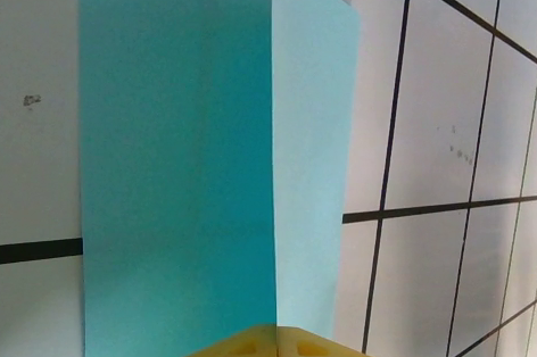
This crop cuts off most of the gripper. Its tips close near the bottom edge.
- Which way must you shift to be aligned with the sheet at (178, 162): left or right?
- Left.
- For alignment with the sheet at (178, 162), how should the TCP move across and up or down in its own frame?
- Left: 2.4 cm and up: 2.6 cm.
